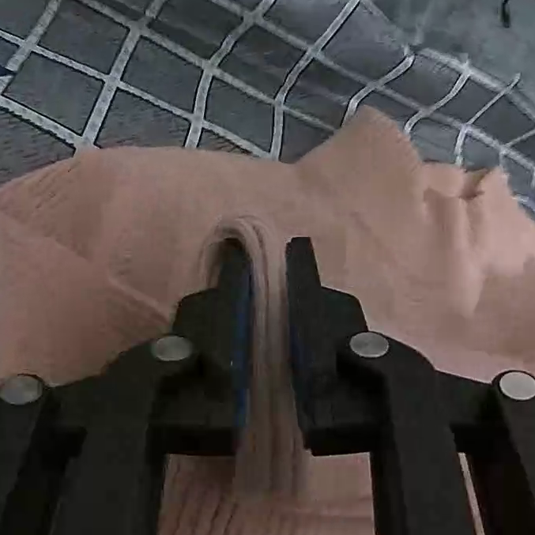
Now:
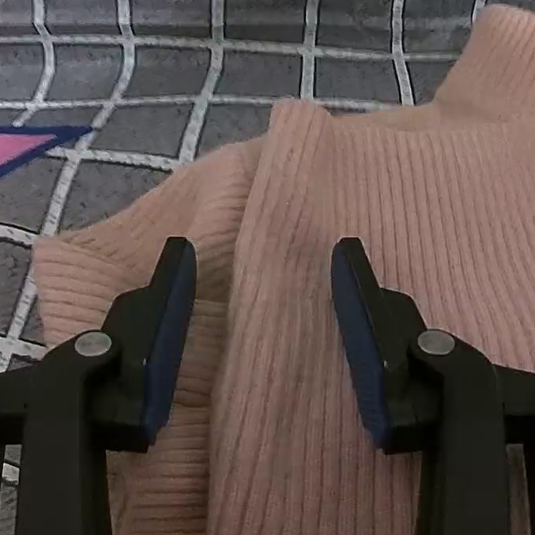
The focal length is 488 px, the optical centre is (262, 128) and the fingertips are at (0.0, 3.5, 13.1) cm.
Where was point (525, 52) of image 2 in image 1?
[383, 153]
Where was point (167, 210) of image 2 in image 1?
[74, 191]
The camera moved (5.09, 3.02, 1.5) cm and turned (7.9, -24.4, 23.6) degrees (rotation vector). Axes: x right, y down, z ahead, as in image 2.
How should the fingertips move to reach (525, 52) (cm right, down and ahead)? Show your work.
In image 1: (383, 153)
Lens distortion: too large to triangulate
Depth by eye ~ 16.6 cm
Right of the camera ~ 10.1 cm
Down from the camera ~ -2.9 cm
From the fingertips = (right, down, depth) - fingertips = (10.1, -2.9, 16.6) - (0.0, 3.5, 13.1) = (10.1, -6.4, 3.5) cm
If I closed now, would that point be between the fingertips? no
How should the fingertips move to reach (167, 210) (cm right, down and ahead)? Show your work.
In image 1: (74, 191)
Lens distortion: noticeable, but triangulation still works here
Without the rotation = (74, 191) rotated by (-7.9, 24.4, -23.6) degrees = (336, 282)
Parallax in x = 336 - 167 = 169 px
Pixels from centre = 336 - 262 = 74 px
Depth = (focal length * move right - pixels from centre * move ahead) / parallax = (488 * 5.09 - 74 * 1.5) / 169 = (2483.92 - 111) / 169 = 2372.92 / 169 = 14.0 cm
Right of the camera = (x - centre x) * depth / focal length = (167 - 262) * 14.0 / 488 = -2.7 cm
Down from the camera = (y - centre y) * depth / focal length = (210 - 128) * 14.0 / 488 = 2.4 cm
From the fingertips = (right, down, depth) - fingertips = (-2.7, 2.4, 14.0) - (0.0, 3.5, 13.1) = (-2.7, -1.1, 0.9) cm
If I closed now, would that point be between the fingertips? maybe
